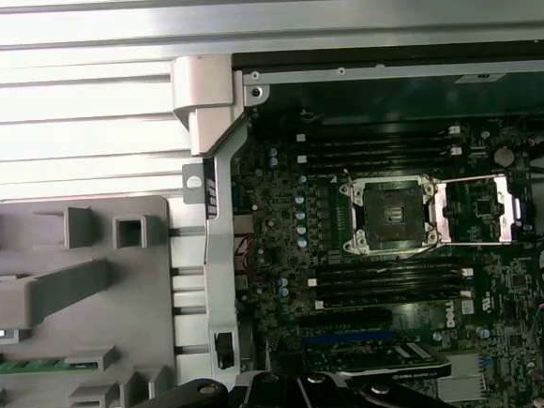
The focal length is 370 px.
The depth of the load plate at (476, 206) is 37 centimetres.
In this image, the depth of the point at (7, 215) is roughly 36 centimetres.
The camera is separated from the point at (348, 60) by 21 centimetres.
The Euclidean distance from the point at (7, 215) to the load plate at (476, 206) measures 47 centimetres.
